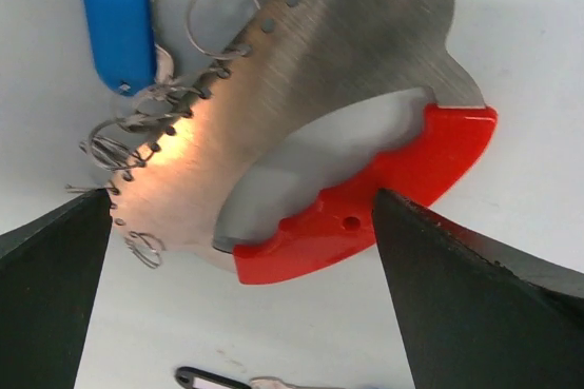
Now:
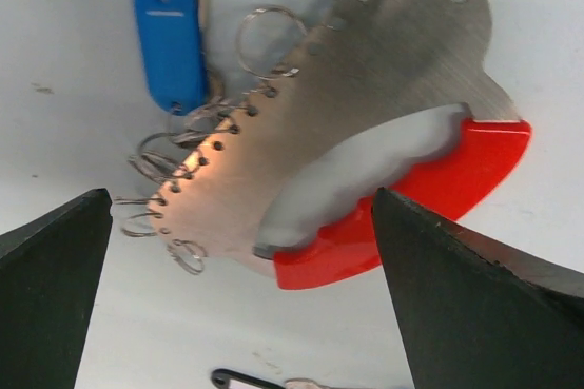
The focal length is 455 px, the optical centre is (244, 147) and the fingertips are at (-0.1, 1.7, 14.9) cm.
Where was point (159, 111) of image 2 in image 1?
[106, 92]
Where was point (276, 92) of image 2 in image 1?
[230, 72]
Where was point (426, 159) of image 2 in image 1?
[388, 147]
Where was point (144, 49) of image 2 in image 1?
[91, 23]
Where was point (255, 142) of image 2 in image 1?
[210, 127]
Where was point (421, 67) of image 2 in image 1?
[380, 47]
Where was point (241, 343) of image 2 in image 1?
[205, 340]
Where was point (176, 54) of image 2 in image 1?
[124, 29]
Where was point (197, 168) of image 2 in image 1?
[150, 155]
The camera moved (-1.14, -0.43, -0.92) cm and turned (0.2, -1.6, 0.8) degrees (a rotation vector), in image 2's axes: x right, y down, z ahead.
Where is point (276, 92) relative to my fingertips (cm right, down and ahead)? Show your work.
In image 1: (230, 72)
Lens distortion: small
Corrected for the turn = (230, 72) rotated by (-0.2, 1.6, -0.8) degrees = (242, 74)
Disparity in x = 242 - 276 = -34 px
Pixels from centre = 242 - 244 = -2 px
Depth = (focal length * move right - pixels from centre * move ahead) / disparity = (455 * (-1.14) - (-2) * (-0.92)) / (-34) = (-518.7 - 1.84) / (-34) = -520.54 / (-34) = 15.3 cm
Right of the camera = (x - centre x) * depth / focal length = (276 - 244) * 15.3 / 455 = 1.1 cm
Down from the camera = (y - centre y) * depth / focal length = (92 - 147) * 15.3 / 455 = -1.8 cm
Offset = (right, down, depth) - fingertips = (1.1, -1.8, 15.3) - (-0.1, 1.7, 14.9) = (1.2, -3.5, 0.4) cm
Between the fingers? no
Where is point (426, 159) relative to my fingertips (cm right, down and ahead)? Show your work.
In image 1: (388, 147)
Lens distortion: small
Corrected for the turn = (388, 147) rotated by (-0.2, 1.6, -0.8) degrees = (402, 146)
Disparity in x = 402 - 426 = -24 px
Pixels from centre = 402 - 244 = 158 px
Depth = (focal length * move right - pixels from centre * move ahead) / disparity = (455 * (-1.14) - 158 * (-0.92)) / (-24) = (-518.7 - (-145.36)) / (-24) = -373.34 / (-24) = 15.6 cm
Right of the camera = (x - centre x) * depth / focal length = (426 - 244) * 15.6 / 455 = 6.2 cm
Down from the camera = (y - centre y) * depth / focal length = (159 - 147) * 15.6 / 455 = 0.4 cm
Offset = (right, down, depth) - fingertips = (6.2, 0.4, 15.6) - (-0.1, 1.7, 14.9) = (6.3, -1.3, 0.7) cm
Between the fingers? no
